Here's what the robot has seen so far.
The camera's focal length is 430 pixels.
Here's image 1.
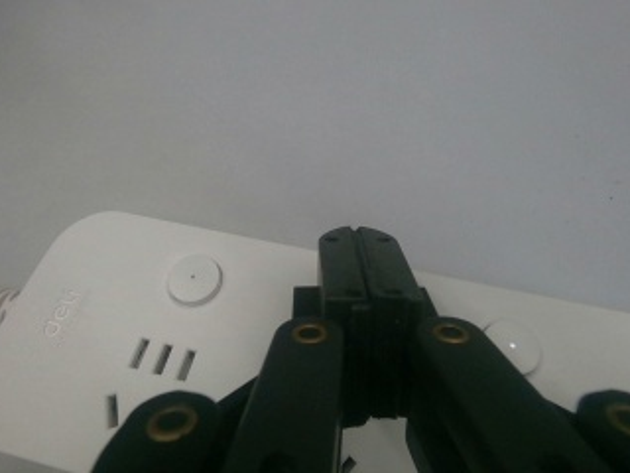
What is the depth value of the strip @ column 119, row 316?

112 millimetres

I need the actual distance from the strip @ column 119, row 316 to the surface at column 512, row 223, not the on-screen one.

140 millimetres

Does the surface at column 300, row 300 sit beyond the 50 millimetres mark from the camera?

yes

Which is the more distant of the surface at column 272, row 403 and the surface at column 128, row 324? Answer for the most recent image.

the surface at column 128, row 324

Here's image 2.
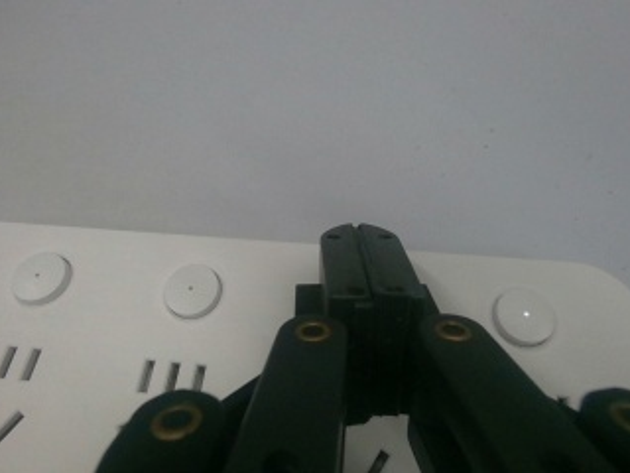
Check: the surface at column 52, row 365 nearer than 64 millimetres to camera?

no

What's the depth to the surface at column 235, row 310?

108 millimetres

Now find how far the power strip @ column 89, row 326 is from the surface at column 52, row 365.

12 millimetres

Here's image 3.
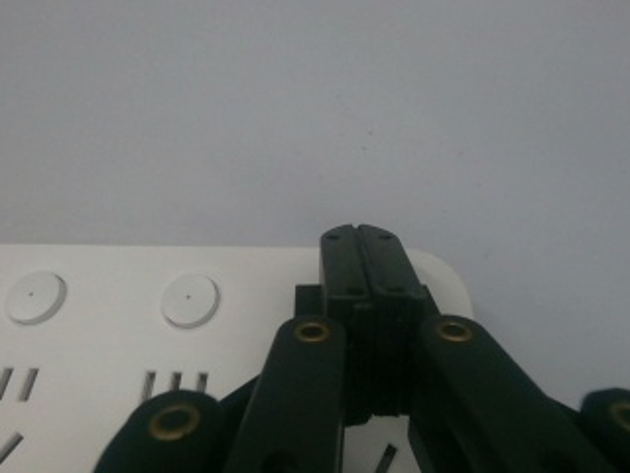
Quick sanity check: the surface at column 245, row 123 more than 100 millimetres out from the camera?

yes

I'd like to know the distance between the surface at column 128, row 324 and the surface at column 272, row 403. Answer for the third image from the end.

71 millimetres

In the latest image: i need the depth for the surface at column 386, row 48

214 millimetres

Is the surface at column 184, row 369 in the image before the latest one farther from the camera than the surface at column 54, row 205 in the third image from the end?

no

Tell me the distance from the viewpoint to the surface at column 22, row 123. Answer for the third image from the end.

192 millimetres

